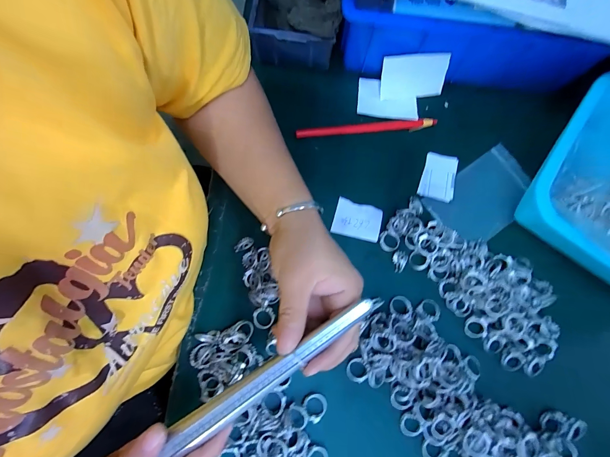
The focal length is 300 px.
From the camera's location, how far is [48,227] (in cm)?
13.3

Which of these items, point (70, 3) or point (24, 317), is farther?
point (24, 317)

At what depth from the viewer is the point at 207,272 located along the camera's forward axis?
0.313 metres

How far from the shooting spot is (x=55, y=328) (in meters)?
0.155

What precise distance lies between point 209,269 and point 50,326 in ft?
0.537

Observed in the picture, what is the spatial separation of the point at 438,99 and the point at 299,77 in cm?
17.5

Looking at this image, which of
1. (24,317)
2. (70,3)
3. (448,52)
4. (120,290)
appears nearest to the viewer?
(70,3)

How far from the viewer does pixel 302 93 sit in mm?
372

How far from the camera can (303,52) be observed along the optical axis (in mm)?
335

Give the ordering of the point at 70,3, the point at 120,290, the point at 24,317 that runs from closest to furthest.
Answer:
1. the point at 70,3
2. the point at 24,317
3. the point at 120,290

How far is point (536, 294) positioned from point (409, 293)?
0.433 ft

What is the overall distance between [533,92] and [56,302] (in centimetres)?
49.3

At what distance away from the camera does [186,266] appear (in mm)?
224

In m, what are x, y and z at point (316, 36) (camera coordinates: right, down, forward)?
(0.013, -0.204, 0.314)

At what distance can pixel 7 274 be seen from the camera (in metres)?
0.127

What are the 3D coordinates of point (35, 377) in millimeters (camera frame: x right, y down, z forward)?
(-144, 79, 157)

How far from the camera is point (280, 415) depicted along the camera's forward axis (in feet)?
0.924

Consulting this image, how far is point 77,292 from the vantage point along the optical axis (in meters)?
0.166

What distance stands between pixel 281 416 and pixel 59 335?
0.206 metres

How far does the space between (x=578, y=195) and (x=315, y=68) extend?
13.13 inches

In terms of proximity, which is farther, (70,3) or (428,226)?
(428,226)

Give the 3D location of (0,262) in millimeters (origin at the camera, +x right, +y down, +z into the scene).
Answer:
(-126, 14, 122)

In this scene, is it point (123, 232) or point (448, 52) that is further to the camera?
point (448, 52)
